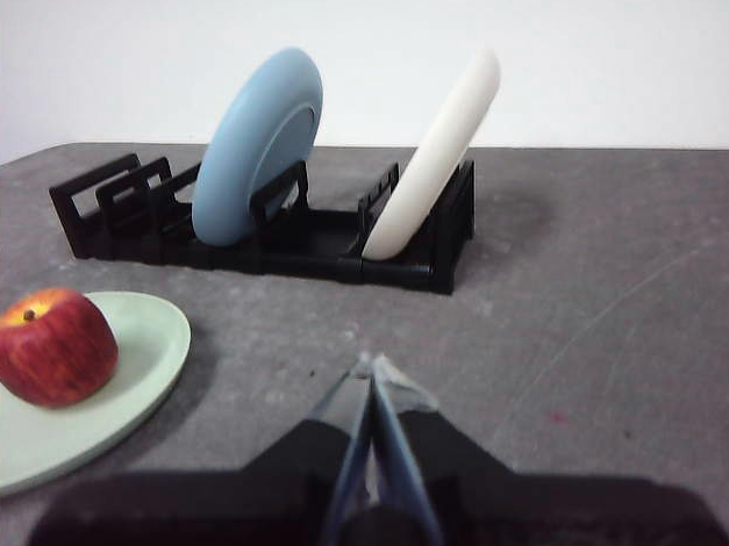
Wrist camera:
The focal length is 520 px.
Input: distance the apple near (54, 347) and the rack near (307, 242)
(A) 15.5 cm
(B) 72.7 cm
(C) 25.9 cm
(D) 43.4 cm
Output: C
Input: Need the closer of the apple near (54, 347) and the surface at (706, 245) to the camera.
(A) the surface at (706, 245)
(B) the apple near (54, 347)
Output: B
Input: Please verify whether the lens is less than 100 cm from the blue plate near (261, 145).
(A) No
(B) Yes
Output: B
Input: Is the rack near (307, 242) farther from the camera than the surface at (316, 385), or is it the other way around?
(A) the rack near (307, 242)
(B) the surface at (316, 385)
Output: A
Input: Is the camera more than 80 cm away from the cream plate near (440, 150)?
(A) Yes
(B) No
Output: B
